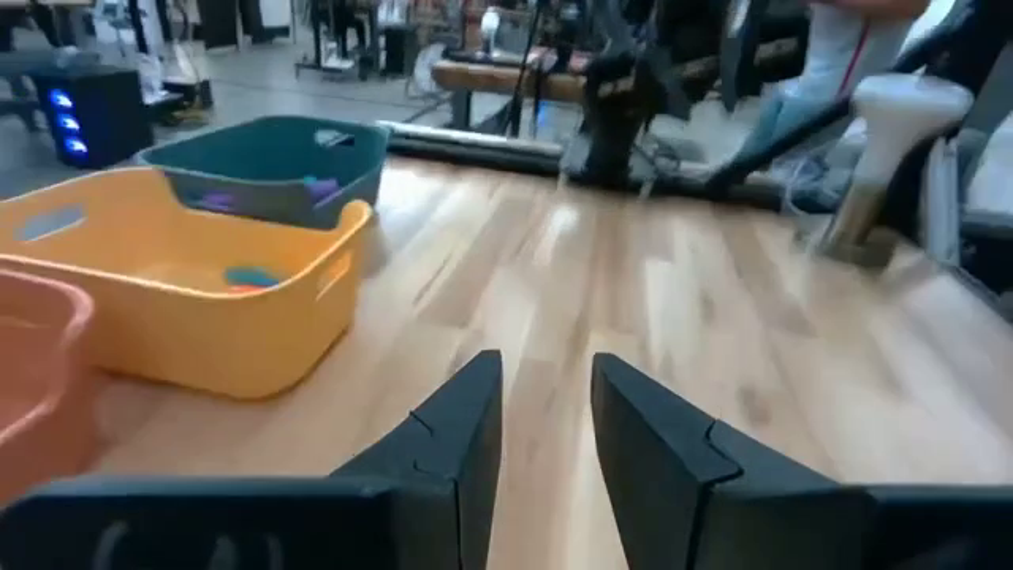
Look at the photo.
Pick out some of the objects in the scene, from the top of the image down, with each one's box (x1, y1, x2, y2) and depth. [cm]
- black computer tower: [381, 25, 419, 76], 480.2 cm
- black computer tower: [32, 65, 154, 168], 280.2 cm
- teal object: [136, 116, 389, 230], 56.3 cm
- yellow plastic basket: [0, 168, 372, 399], 24.4 cm
- purple object: [198, 193, 234, 212], 38.0 cm
- teal object: [225, 266, 280, 288], 38.6 cm
- red plastic basket: [0, 269, 100, 504], 20.9 cm

